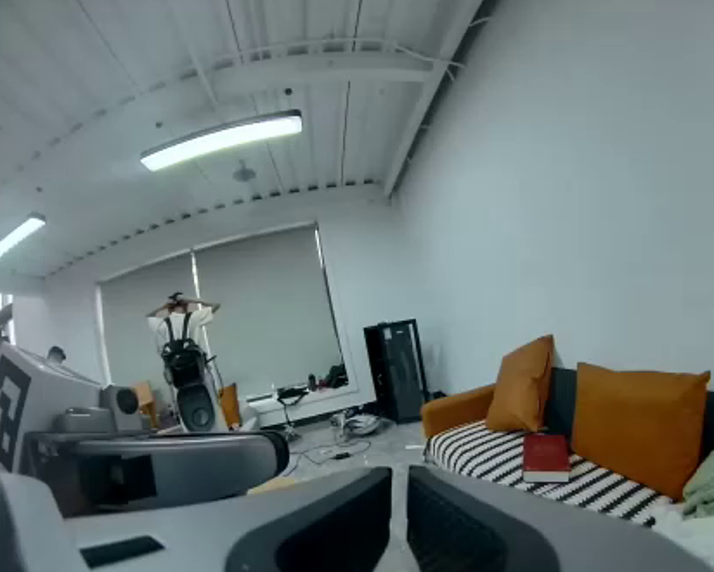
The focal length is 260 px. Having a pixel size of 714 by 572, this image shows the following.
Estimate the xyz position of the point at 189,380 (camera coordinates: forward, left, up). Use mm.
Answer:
(2064, 1479, -744)

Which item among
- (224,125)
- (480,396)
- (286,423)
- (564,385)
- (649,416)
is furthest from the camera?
(286,423)

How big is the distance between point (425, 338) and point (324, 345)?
127.9cm

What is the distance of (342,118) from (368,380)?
9.134 ft

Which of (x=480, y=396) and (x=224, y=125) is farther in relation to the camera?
(x=224, y=125)

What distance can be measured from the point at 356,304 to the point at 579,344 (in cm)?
256.3

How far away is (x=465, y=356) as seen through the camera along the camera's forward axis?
206.9 centimetres

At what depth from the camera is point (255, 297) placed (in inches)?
134.57

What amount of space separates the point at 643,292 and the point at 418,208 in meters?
2.34

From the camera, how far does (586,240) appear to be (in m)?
0.87

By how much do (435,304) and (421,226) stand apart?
0.84 m

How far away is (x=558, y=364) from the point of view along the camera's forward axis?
3.444 ft

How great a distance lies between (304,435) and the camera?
2592 millimetres

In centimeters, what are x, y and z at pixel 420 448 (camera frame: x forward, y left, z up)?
(177.5, -47.2, -127.3)

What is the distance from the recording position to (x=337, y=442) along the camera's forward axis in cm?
223.0

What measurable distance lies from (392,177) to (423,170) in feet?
2.15

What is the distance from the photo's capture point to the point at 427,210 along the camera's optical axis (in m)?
2.54

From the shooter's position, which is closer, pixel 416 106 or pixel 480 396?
pixel 480 396

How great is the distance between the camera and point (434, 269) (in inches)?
100.30

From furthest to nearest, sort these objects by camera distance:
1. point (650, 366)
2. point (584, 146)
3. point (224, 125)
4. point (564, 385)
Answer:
point (224, 125) → point (564, 385) → point (584, 146) → point (650, 366)

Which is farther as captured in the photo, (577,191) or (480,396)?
(480,396)

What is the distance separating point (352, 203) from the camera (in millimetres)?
3520

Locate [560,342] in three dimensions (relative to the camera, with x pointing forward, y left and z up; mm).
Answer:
(1040, -1000, -243)
